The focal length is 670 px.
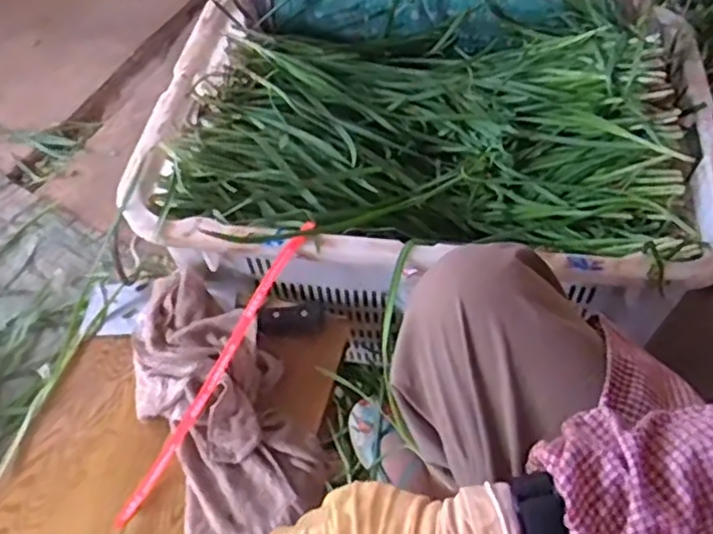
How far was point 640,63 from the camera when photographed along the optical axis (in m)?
0.837

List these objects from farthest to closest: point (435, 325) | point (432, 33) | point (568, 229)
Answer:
1. point (432, 33)
2. point (568, 229)
3. point (435, 325)

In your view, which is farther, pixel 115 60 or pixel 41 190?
pixel 115 60

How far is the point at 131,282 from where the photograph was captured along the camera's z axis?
2.678 ft

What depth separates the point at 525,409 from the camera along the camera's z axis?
0.508 meters

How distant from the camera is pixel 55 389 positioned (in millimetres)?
766

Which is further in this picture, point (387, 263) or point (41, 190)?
point (41, 190)

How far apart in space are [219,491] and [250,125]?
1.432 ft

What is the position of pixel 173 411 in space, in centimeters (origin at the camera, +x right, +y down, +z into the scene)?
(-18.3, 14.4, 71.0)

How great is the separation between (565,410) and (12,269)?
0.979 metres

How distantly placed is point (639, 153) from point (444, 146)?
0.249 metres

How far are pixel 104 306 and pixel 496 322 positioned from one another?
1.651ft

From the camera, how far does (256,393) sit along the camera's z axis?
726 millimetres

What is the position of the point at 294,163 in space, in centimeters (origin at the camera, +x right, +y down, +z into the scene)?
(-7.4, -12.8, 82.5)

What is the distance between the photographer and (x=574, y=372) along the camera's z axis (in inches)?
20.01

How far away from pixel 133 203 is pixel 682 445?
589 millimetres

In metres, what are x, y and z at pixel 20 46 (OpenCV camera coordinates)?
(-0.724, -0.481, 1.489)

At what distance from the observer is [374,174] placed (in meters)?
0.829

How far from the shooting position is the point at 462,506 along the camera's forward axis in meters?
0.403

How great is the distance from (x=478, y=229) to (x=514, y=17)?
1.268ft

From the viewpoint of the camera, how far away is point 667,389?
0.513 metres

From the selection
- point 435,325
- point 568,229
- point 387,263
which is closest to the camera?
point 435,325

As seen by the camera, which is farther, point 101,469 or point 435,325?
point 101,469
